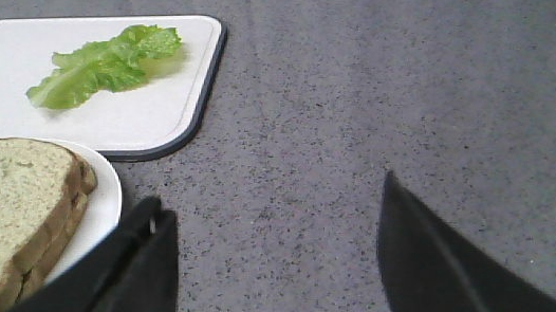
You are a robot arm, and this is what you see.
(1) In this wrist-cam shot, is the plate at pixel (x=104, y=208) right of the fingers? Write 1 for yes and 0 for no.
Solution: 0
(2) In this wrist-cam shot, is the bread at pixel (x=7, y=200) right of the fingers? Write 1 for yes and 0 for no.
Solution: 0
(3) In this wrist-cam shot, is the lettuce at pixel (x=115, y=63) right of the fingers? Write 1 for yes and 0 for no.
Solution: 0
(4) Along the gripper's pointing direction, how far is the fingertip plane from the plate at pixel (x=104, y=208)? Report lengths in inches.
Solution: 8.5 inches
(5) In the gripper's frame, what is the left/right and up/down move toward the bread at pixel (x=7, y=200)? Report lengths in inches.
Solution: 6.6 inches left, 4.5 inches down
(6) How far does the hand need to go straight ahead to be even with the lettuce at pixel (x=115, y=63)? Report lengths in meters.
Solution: 0.379 meters
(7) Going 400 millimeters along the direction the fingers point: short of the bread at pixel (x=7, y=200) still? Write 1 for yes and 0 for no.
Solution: 0
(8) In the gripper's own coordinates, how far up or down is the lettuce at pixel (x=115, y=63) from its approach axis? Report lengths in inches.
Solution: 3.3 inches down
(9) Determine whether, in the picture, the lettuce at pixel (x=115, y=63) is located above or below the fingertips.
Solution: above
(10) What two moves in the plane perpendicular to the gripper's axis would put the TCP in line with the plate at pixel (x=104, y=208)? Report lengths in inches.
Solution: 4.6 inches left, 5.4 inches down
